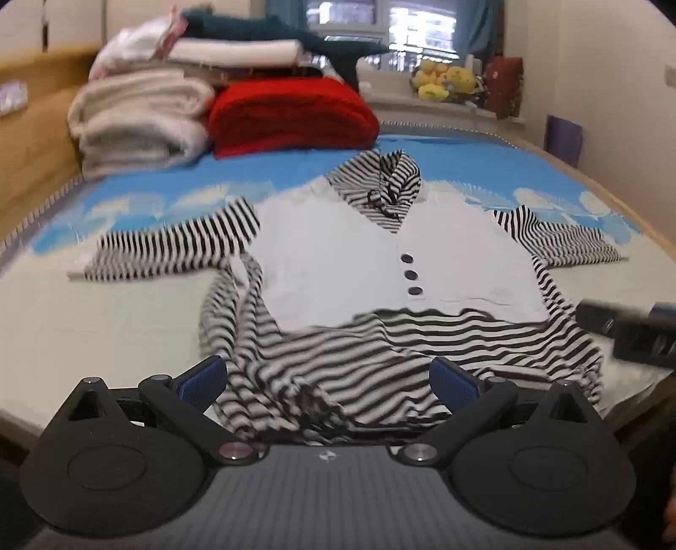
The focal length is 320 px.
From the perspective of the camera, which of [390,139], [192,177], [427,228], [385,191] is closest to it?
[427,228]

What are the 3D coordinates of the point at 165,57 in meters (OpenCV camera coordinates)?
(-0.638, -0.884, 0.851)

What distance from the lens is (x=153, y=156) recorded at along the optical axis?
3.079 ft

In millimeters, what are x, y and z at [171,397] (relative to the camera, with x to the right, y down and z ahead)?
(-46, 32, 78)

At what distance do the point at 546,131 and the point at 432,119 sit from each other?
64.3 cm

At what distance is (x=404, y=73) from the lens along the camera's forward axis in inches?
75.57

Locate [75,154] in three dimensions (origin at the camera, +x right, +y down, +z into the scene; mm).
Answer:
(-1063, -548, 902)

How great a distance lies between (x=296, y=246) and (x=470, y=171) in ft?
2.539

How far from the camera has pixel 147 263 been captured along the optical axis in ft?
1.630

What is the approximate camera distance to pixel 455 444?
2.46 inches

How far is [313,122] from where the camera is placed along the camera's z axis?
3.202 feet

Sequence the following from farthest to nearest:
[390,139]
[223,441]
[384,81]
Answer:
[384,81] > [390,139] > [223,441]

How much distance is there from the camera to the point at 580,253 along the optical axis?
1.826 ft

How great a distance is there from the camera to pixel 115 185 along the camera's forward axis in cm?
87.4

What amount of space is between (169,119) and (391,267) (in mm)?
979

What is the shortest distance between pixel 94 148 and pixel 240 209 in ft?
2.951

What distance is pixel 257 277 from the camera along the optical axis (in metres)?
0.454

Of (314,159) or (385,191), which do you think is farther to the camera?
(314,159)

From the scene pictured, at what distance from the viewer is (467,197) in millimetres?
759

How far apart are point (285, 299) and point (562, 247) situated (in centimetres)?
60.9

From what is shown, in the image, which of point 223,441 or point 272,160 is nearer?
point 223,441

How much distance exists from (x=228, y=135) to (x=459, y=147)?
100.9 centimetres
